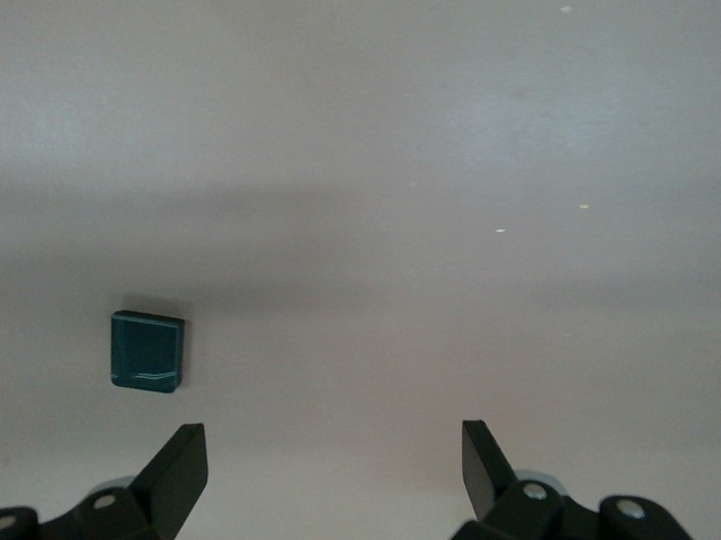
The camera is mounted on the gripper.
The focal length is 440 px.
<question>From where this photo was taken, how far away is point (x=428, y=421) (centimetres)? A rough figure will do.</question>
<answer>Estimated at 49 cm.</answer>
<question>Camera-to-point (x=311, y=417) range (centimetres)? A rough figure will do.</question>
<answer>Close to 49 cm.</answer>
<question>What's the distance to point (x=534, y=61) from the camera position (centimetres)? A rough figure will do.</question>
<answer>The depth is 39 cm.</answer>
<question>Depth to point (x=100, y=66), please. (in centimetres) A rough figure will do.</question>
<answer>That's 40 cm.</answer>
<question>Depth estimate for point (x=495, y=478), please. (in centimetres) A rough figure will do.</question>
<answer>Around 11 cm.</answer>
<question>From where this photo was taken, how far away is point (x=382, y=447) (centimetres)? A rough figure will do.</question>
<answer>Approximately 50 cm.</answer>
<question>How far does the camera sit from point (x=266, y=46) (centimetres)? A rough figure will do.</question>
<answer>It's roughly 39 cm from the lens.</answer>
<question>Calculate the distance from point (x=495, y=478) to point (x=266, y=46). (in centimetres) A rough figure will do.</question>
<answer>About 40 cm, straight-line.</answer>
